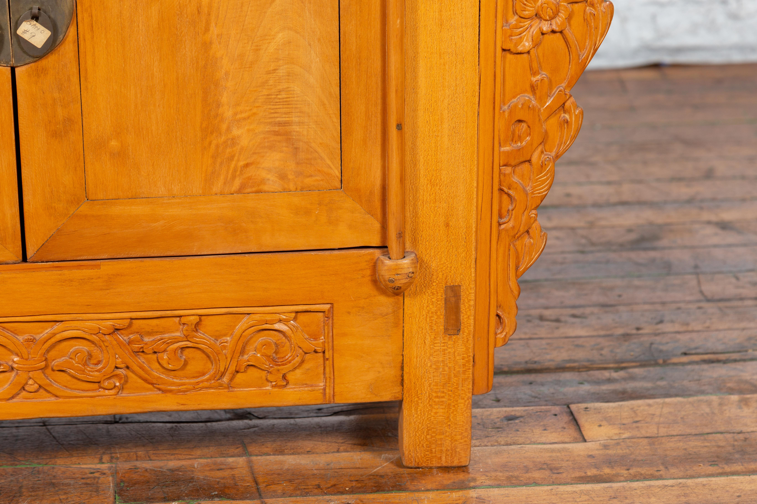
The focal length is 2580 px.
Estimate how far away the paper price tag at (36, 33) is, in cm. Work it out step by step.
Opposite edges: (21, 24), (46, 41)
Real size ~ 2.3 cm
Apparent size = sqrt((46 - 21)**2 + (41 - 24)**2) = 30 px
Distance = focal length * real size / apparent size = 2580 * 2.3 / 30 = 197.8 cm
